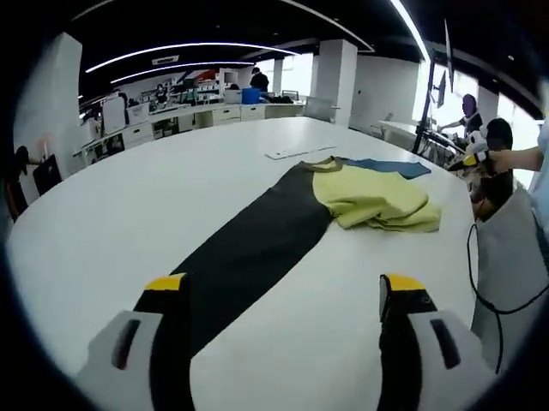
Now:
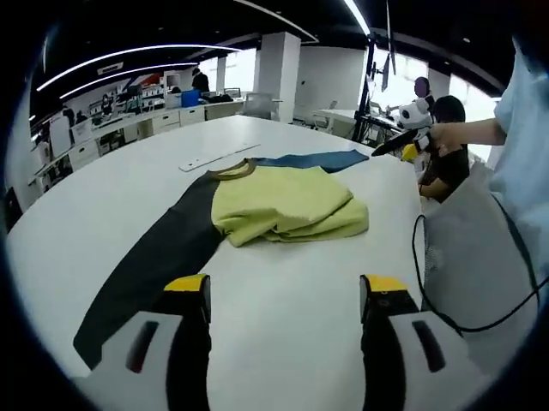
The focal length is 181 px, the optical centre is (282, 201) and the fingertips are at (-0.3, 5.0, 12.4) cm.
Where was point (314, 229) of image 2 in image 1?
[404, 221]
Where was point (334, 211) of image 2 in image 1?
[418, 208]
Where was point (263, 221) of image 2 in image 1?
[369, 208]
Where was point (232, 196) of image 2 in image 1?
[331, 186]
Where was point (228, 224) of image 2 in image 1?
[339, 207]
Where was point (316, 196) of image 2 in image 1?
[403, 195]
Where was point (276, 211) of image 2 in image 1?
[385, 200]
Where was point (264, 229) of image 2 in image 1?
[369, 216]
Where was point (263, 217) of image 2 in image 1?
[369, 204]
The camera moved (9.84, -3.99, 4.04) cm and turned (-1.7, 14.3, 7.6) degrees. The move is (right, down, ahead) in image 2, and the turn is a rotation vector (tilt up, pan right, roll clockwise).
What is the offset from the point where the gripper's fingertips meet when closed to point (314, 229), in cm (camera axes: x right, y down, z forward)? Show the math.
Same point in image 1: (404, 221)
Lens distortion: too large to triangulate
Estimated depth ~ 27.1 cm
Right of the camera = (x - centre x) * depth / focal length = (314 - 282) * 27.1 / 181 = 4.8 cm
Down from the camera = (y - centre y) * depth / focal length = (229 - 201) * 27.1 / 181 = 4.2 cm
Offset = (right, down, depth) - fingertips = (4.8, 4.2, 27.1) - (-0.3, 5.0, 12.4) = (5.1, -0.8, 14.7) cm
Would closing now pinch that exact spot? no
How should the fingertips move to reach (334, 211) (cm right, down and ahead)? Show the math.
Same point in image 1: (418, 208)
Lens distortion: too large to triangulate
Estimated depth ~ 30.2 cm
Right of the camera = (x - centre x) * depth / focal length = (334 - 282) * 30.2 / 181 = 8.7 cm
Down from the camera = (y - centre y) * depth / focal length = (211 - 201) * 30.2 / 181 = 1.7 cm
Offset = (right, down, depth) - fingertips = (8.7, 1.7, 30.2) - (-0.3, 5.0, 12.4) = (9.0, -3.3, 17.8) cm
Would closing now pinch that exact spot? no
